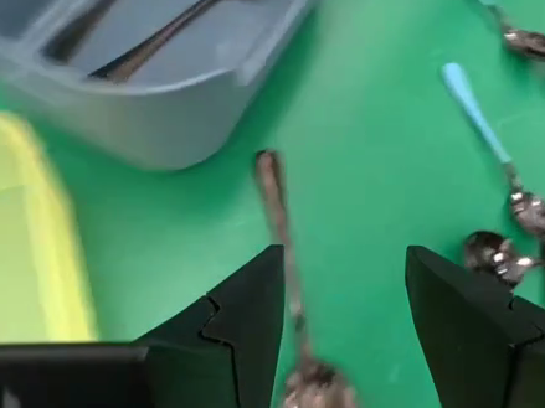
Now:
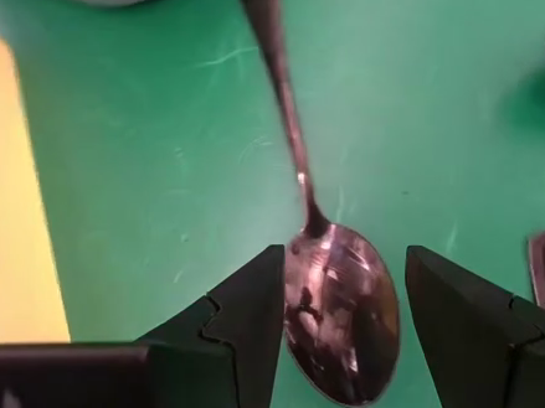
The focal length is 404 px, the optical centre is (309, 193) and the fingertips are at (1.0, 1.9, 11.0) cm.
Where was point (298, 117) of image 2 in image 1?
[298, 275]
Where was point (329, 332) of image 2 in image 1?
out of view
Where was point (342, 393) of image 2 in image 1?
out of view
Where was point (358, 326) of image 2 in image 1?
out of view
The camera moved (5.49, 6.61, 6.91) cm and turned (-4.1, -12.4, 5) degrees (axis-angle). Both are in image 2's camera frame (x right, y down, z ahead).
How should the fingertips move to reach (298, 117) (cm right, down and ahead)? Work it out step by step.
In image 1: (298, 275)
Lens distortion: small
Without the rotation = (298, 275) rotated by (4.1, 12.4, -5) degrees = (392, 243)
Shift in y = 243 − 117 = 126 px
Pixels from centre = 243 − 193 = 50 px
Depth = (focal length × move down − pixels from centre × move ahead) / shift = (404 × 6.61 − 50 × 6.91) / 126 = (2670.44 − 345.5) / 126 = 2324.94 / 126 = 18.5 cm
Right of the camera = (x − centre x) × depth / focal length = (298 − 309) × 18.5 / 404 = -0.5 cm
Down from the camera = (y − centre y) × depth / focal length = (117 − 193) × 18.5 / 404 = -3.5 cm
From the fingertips = (right, down, depth) − fingertips = (-0.5, -3.5, 18.5) − (1.0, 1.9, 11.0) = (-1.5, -5.4, 7.5) cm
Would the fingertips close on that exact spot? no
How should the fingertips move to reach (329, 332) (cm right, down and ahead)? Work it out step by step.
In image 1: out of view, so can't triangulate
Depth ≈ 13.9 cm
Right of the camera = (x − centre x) × depth / focal length = (329 − 309) × 13.9 / 404 = 0.7 cm
Down from the camera = (y − centre y) × depth / focal length = (332 − 193) × 13.9 / 404 = 4.8 cm
From the fingertips = (right, down, depth) − fingertips = (0.7, 4.8, 13.9) − (1.0, 1.9, 11.0) = (-0.3, 2.9, 2.9) cm
Would the fingertips close on that exact spot? no
